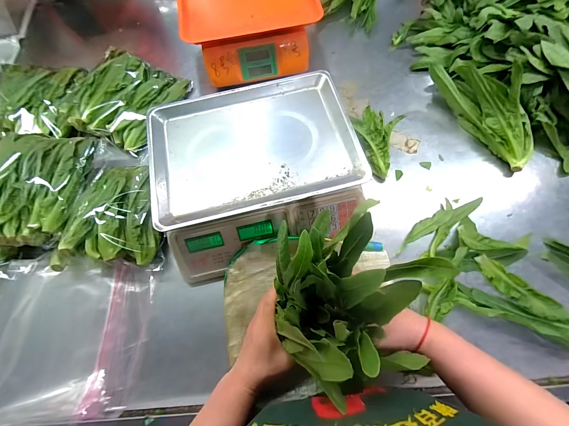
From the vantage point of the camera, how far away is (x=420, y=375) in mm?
419

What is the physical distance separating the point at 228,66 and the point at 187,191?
33.6cm

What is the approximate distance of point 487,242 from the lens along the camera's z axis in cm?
46.1

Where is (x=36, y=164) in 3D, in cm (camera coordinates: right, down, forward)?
(-43.6, -8.5, 48.2)

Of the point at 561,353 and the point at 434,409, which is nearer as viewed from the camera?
the point at 434,409

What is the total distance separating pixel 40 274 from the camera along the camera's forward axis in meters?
0.486

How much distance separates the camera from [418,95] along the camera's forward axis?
2.054ft

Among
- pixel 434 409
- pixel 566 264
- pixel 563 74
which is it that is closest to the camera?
pixel 434 409

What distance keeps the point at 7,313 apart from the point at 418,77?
0.941m

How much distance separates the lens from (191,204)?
42.9 centimetres

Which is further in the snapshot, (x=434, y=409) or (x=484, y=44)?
(x=484, y=44)

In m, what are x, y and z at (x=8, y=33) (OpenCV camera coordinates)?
(-0.716, -0.466, 0.707)

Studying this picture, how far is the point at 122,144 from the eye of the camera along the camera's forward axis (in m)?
0.581

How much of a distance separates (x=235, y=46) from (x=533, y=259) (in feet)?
2.320

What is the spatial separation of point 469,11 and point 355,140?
0.504 meters

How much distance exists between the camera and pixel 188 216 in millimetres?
422

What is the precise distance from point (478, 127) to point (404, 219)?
0.264m

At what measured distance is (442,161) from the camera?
1.826 feet

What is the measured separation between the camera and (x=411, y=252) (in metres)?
0.491

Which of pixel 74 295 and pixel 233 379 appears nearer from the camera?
pixel 233 379

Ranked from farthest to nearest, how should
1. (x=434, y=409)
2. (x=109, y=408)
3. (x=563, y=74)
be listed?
1. (x=563, y=74)
2. (x=109, y=408)
3. (x=434, y=409)

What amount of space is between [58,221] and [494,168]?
82.3cm

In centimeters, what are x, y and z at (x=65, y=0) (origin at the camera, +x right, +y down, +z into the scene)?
(-63.0, -61.2, 78.3)
